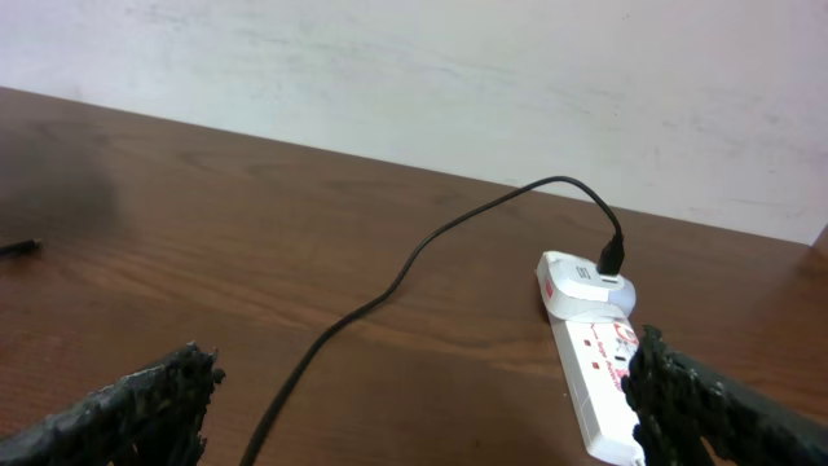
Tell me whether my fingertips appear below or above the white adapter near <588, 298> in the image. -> Below.
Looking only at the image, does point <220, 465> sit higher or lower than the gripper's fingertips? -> Lower.
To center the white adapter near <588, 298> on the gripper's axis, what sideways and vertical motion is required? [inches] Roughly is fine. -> Right 5 in; down 4 in.
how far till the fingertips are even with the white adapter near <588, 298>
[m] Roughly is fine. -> 0.21 m.
